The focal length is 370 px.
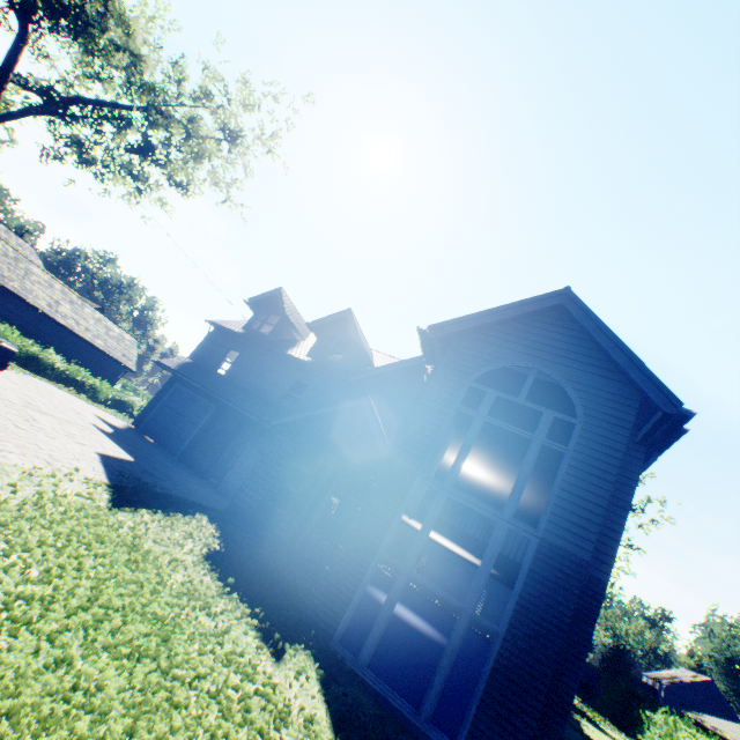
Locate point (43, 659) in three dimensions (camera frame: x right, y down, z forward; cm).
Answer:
(-328, 291, 372)

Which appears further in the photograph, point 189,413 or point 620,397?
point 189,413

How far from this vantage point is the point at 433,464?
13297 mm

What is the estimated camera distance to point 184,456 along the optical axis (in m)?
17.5

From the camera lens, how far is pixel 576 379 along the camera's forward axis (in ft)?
26.5

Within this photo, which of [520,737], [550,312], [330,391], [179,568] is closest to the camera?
[520,737]

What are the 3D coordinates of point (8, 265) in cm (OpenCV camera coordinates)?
(-2257, -654, 2311)

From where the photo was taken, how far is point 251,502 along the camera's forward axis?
12.6 m

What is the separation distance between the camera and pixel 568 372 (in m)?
8.20

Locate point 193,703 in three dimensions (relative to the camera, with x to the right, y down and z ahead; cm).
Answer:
(-203, 384, 425)

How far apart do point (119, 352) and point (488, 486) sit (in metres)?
29.1

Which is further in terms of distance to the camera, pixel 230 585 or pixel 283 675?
pixel 230 585

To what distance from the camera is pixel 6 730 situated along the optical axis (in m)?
2.93

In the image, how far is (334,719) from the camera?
517 cm

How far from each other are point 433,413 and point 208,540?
6015mm

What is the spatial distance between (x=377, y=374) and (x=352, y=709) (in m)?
12.1

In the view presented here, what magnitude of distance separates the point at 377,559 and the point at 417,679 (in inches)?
123

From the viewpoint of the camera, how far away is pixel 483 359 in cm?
894

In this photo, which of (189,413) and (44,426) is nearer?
(44,426)

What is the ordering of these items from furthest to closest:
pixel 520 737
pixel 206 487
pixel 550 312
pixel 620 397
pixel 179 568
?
pixel 206 487
pixel 550 312
pixel 620 397
pixel 179 568
pixel 520 737

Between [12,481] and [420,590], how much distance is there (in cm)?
2936

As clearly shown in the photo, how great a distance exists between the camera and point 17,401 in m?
11.0

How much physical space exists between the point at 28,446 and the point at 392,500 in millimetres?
8193
